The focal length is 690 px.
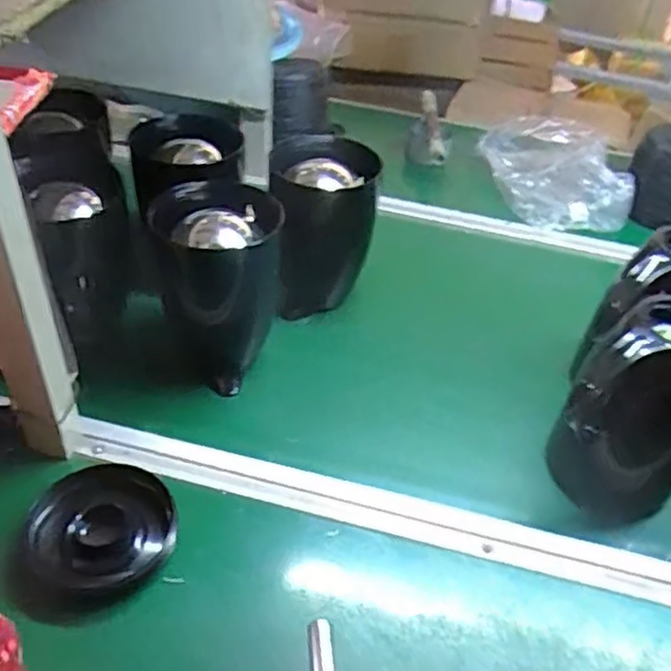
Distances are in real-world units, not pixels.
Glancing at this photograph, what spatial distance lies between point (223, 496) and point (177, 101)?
62.8 cm

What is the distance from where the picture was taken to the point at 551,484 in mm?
684

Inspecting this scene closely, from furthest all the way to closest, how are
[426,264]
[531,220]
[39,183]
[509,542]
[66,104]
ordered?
[531,220] > [426,264] > [66,104] > [39,183] > [509,542]

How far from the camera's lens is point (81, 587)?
572mm

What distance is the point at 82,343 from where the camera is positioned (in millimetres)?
719

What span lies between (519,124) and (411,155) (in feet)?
0.644

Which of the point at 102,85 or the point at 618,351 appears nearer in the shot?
the point at 618,351

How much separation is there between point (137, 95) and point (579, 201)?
702mm

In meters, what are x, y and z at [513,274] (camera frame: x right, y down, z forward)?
(0.264, -0.090, 1.016)

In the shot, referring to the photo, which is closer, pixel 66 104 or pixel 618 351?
pixel 618 351

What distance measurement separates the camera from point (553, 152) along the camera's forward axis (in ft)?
3.827

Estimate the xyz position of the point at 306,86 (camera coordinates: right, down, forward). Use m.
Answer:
(-0.044, -0.383, 1.062)

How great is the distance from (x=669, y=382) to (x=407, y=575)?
292 millimetres

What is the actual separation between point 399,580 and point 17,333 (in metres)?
0.397

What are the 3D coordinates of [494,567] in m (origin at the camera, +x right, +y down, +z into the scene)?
(0.143, 0.208, 0.616)

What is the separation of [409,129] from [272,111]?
259mm

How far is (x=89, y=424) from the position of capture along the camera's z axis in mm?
690

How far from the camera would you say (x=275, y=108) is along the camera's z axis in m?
1.070

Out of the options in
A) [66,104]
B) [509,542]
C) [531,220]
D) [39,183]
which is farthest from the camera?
[531,220]

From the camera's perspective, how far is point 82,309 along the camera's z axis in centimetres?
72.2

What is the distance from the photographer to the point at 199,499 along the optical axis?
2.126 feet

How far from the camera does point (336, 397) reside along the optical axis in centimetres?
75.9

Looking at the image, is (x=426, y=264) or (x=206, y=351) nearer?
(x=206, y=351)
